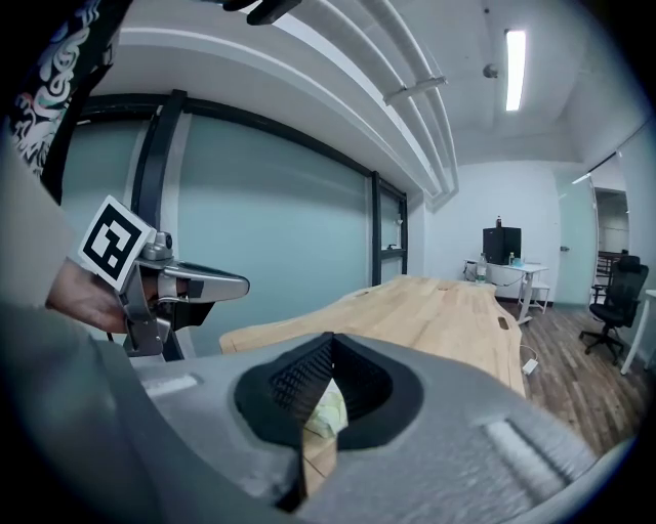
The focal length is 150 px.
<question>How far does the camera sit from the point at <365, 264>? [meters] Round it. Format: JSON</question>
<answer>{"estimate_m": 1.6}</answer>
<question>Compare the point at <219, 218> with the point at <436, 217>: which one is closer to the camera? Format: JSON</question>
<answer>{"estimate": "point at <219, 218>"}</answer>
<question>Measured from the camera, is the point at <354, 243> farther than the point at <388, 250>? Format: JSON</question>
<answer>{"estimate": false}</answer>
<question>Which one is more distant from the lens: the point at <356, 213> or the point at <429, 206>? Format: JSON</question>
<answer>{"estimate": "point at <429, 206>"}</answer>
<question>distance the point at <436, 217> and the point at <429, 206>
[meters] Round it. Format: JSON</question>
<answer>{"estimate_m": 0.4}</answer>
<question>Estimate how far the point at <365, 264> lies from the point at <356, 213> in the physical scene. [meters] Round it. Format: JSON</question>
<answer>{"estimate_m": 0.5}</answer>
